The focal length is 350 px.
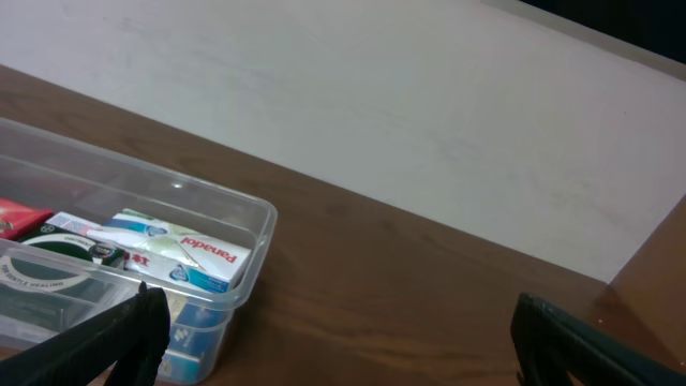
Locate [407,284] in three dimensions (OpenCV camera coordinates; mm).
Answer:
(87, 119, 444)

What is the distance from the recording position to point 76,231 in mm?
308

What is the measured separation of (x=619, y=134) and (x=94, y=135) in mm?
802

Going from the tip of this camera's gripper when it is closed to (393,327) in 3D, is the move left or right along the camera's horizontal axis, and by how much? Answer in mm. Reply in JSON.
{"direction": "right", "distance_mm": 58}

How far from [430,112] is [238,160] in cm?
32.8

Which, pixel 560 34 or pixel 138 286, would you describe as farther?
pixel 560 34

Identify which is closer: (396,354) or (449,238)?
(396,354)

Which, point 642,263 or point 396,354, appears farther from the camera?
point 642,263

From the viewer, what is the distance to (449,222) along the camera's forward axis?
2.111 ft

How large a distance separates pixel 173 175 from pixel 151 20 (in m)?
0.398

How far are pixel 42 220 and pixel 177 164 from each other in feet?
0.716

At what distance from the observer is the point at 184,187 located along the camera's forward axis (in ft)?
1.037

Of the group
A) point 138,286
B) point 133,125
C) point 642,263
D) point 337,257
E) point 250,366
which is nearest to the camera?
point 138,286

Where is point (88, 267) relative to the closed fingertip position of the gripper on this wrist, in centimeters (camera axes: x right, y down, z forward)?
(-15.4, 1.2, 11.6)

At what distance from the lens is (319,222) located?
505 millimetres

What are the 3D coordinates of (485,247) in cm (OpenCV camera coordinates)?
(25.8, 9.9, 61.7)

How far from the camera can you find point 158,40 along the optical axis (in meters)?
0.576

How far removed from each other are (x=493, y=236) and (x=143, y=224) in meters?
0.573

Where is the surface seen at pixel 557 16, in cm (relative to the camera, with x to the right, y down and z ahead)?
(31.5, -25.2, 49.7)

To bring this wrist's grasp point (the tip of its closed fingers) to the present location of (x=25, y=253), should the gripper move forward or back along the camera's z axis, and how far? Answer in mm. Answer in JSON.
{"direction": "forward", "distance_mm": 120}

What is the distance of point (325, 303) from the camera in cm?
36.8

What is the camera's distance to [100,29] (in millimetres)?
583

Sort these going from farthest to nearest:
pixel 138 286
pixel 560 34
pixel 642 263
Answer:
pixel 642 263 → pixel 560 34 → pixel 138 286

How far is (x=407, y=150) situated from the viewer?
59.8 cm

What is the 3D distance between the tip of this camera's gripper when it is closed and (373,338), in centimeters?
27.9

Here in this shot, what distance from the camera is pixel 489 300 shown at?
0.474 m

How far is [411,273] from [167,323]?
407 mm
